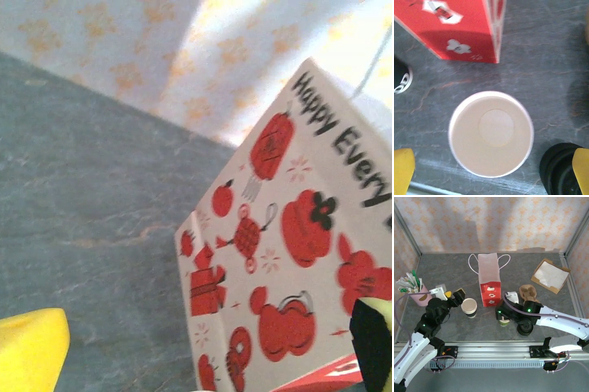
The distance between the camera and the red-and-white paper bag at column 306, row 245 comes out to 9 inches.
The camera sees the point at column 289, row 260 at a depth of 10 inches.
The point at column 362, row 155 is at a depth of 8 inches.
Of the two, the point at column 141, row 90 and the point at column 73, row 252, the one nearest the camera is the point at column 73, row 252.
Going straight from the red-and-white paper bag at column 306, row 245 to the point at column 126, row 83 covers 18 inches.
